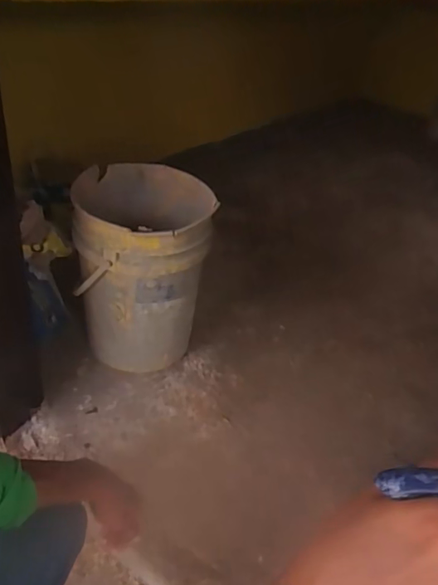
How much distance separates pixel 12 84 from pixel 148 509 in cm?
129.2

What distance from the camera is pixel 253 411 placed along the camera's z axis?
1.097 metres

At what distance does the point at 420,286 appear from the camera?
1728mm

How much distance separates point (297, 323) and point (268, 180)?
94.9 centimetres

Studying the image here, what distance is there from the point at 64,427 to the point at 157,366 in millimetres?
263

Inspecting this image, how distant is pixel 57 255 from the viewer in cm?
112.6

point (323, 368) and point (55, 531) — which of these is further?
point (323, 368)

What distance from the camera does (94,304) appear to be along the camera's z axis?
3.394ft

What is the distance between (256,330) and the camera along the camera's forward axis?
1342 millimetres

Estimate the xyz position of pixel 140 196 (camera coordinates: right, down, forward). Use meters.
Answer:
(-0.182, -0.220, 1.124)

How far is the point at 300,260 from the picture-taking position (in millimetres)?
1760

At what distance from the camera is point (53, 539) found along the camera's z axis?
518 millimetres

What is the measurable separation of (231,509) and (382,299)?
978mm

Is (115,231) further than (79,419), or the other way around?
(79,419)

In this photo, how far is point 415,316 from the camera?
1.530 meters

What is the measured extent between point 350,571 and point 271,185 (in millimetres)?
1999

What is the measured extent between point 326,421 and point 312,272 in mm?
718

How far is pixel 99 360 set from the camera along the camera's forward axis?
1131 millimetres

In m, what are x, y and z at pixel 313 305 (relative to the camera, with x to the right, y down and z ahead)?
(0.301, 0.044, 1.518)

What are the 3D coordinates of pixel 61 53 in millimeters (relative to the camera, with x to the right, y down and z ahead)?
(-443, -668, 1404)

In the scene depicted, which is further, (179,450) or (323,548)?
(179,450)

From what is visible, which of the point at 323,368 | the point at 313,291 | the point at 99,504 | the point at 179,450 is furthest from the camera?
the point at 313,291

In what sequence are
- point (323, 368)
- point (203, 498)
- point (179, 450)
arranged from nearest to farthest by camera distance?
point (203, 498)
point (179, 450)
point (323, 368)
